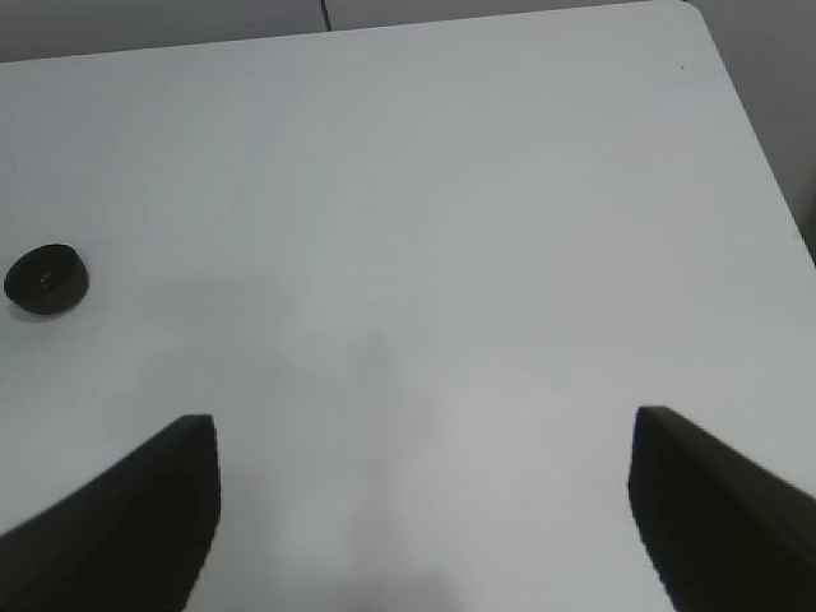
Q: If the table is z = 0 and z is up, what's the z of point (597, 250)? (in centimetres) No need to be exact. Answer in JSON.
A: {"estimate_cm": 0}
